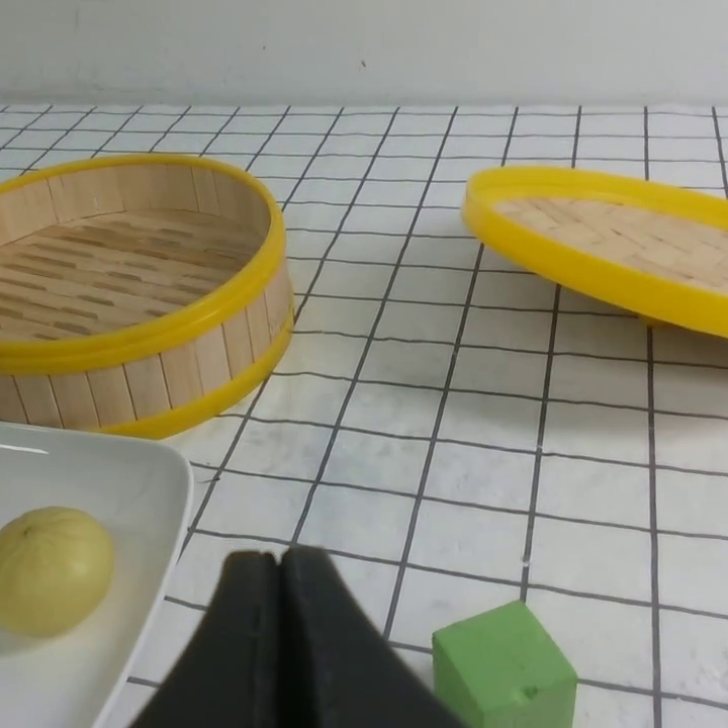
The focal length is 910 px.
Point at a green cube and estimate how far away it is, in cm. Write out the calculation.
Location: (505, 673)
Opposite edges: (434, 664), (569, 664)
Size in pixels = 569 - 434 = 135 px
Actual size ≈ 4.5 cm
Depth = focal length × actual size / size in pixels = 910 × 4.5 / 135 = 30.3 cm
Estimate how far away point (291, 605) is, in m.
0.098
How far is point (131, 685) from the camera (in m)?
0.358
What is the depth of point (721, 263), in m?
0.529
